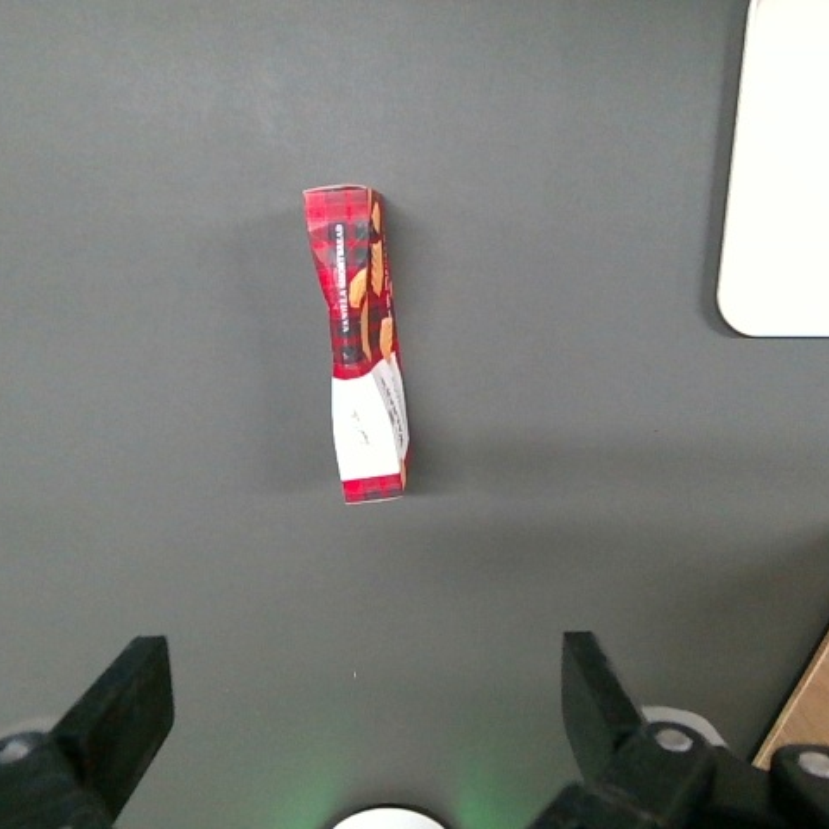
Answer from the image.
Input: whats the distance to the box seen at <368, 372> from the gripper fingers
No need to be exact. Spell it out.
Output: Three hundred one millimetres.
